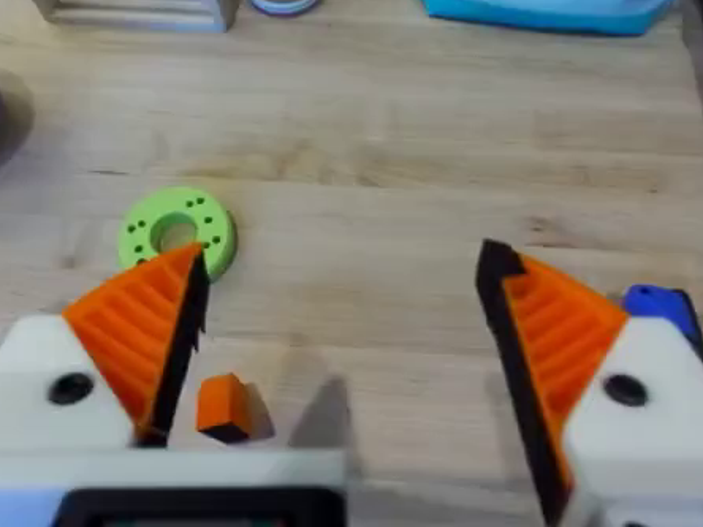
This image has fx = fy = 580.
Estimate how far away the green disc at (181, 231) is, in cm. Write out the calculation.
Actual size ≈ 9.0 cm
Opposite edges: (124, 223), (235, 239)
Apparent size = √((235 − 124)² + (239 − 223)²) = 112 px
Distance from the camera = focal length × actual size ÷ apparent size = 580 × 9.0 ÷ 112 = 46.6 cm
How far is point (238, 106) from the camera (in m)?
0.524
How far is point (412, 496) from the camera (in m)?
0.385
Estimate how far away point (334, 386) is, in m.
0.417
